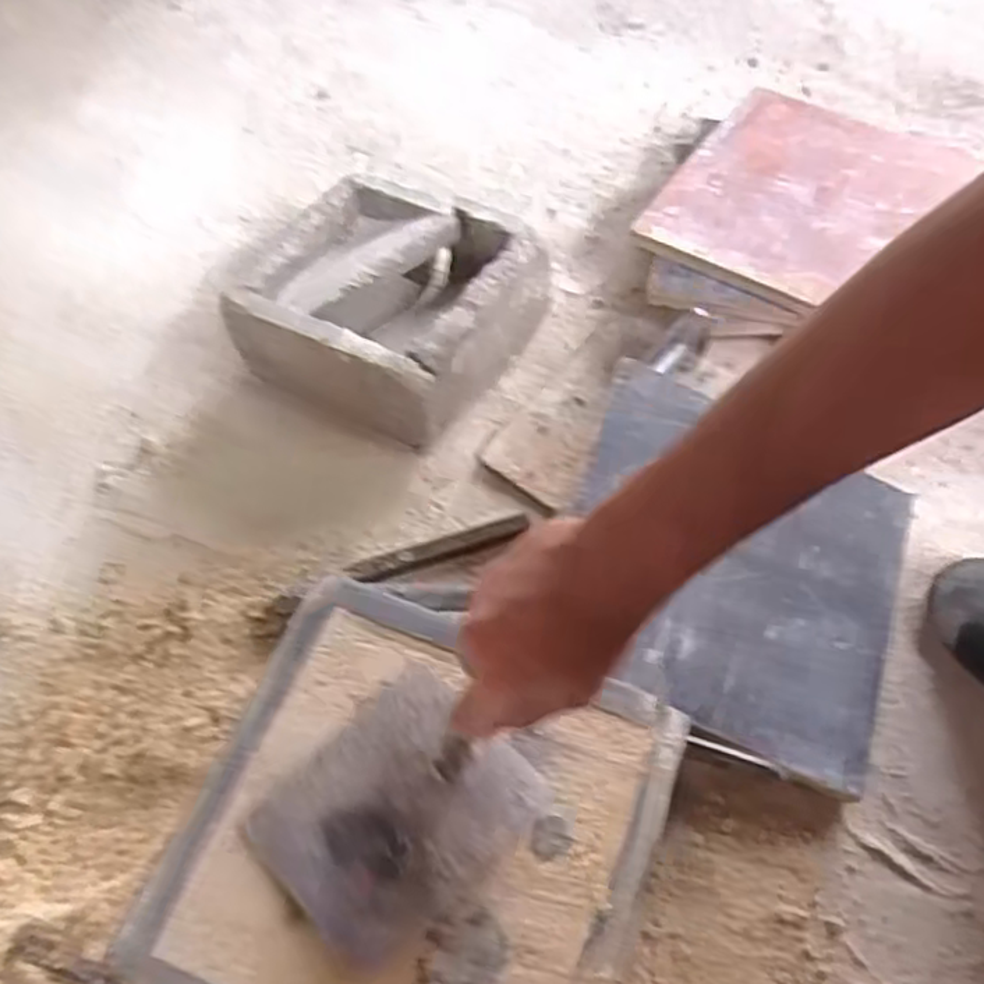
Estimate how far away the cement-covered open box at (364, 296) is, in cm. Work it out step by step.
Opposite edges: (275, 241), (513, 361)
Physical size ~ 23.2 cm
Size in the image = sqrt((513 - 275)**2 + (361 - 241)**2) = 267 px
Focal length ~ 890 px
Distance = focal length * physical size / size in the image = 890 * 23.2 / 267 = 77.3 cm
